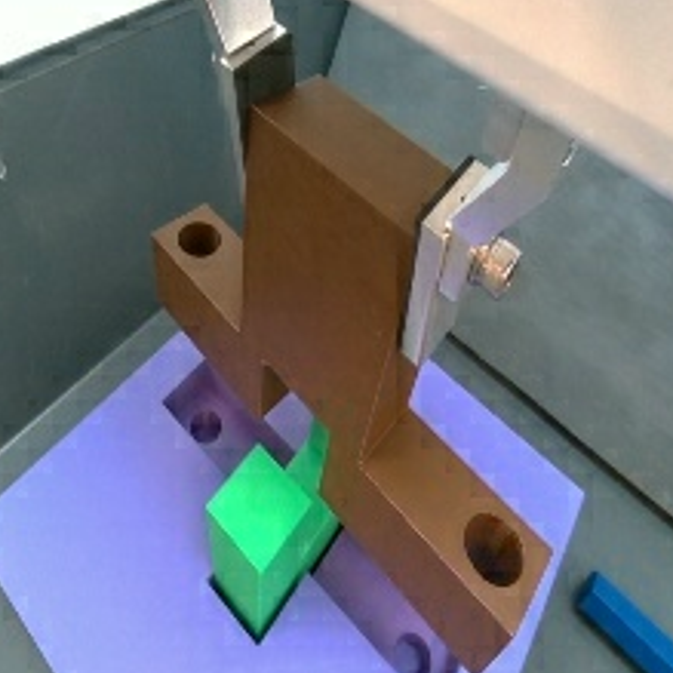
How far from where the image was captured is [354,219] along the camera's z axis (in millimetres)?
124

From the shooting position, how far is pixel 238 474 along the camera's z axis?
7.51 inches

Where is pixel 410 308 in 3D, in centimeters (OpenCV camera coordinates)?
(1.9, -0.5, 12.3)

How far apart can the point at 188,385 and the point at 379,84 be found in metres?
0.259

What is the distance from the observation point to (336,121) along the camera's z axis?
14.0 cm

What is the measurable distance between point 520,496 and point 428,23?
0.772 feet

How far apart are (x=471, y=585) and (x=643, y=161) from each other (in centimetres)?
10.8

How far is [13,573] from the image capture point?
20.7cm

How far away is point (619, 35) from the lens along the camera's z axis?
6.3 cm

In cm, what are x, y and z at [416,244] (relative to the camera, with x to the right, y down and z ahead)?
(1.9, -1.6, 11.5)

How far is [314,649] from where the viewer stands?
21.3cm

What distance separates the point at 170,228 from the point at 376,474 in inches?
4.86

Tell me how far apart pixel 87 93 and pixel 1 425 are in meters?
0.164

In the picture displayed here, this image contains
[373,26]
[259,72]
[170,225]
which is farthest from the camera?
[373,26]

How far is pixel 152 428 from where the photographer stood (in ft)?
0.836

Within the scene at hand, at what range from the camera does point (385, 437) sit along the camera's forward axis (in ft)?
0.559

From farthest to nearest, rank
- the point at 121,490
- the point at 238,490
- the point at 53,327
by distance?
the point at 53,327 > the point at 121,490 > the point at 238,490

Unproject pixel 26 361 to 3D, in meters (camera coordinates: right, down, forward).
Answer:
(-0.198, 0.012, 0.294)

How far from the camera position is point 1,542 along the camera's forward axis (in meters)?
0.213

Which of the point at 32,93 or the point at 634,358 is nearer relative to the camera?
the point at 32,93

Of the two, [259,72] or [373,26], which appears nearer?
[259,72]
